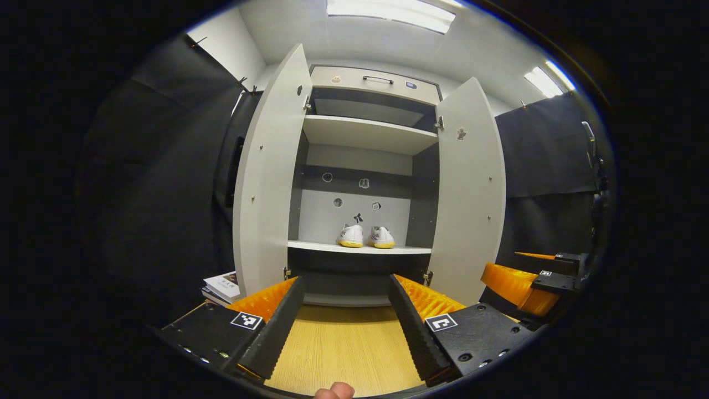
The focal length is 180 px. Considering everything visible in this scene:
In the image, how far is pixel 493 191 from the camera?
293 mm

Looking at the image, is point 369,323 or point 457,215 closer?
point 457,215

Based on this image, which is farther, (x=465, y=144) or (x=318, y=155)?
(x=318, y=155)

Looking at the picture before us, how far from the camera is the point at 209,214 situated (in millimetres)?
687

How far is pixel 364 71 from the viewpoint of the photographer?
496 millimetres

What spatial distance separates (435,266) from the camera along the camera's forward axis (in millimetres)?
480

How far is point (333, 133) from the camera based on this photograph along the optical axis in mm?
599

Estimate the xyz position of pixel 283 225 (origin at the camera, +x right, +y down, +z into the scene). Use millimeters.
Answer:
(-180, 72, 432)

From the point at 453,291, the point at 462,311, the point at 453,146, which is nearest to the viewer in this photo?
the point at 462,311

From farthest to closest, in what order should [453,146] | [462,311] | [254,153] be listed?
[453,146]
[254,153]
[462,311]

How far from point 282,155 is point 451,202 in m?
0.468

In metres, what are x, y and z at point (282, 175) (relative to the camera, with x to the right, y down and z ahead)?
(-0.164, -0.069, 0.387)

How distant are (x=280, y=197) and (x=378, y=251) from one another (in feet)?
1.051

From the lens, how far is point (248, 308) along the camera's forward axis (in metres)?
0.078

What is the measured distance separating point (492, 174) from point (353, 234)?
40.8 centimetres

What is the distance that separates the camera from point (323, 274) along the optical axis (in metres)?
0.693

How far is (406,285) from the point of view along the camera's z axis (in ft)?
0.397

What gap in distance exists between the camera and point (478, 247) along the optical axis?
0.317m

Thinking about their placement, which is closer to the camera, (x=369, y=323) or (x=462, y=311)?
(x=462, y=311)

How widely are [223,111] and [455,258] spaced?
1.282 metres

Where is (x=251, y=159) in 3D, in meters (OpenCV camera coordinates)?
(-0.154, -0.073, 0.231)

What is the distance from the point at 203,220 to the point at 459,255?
3.509ft

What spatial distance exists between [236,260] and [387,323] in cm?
57.7
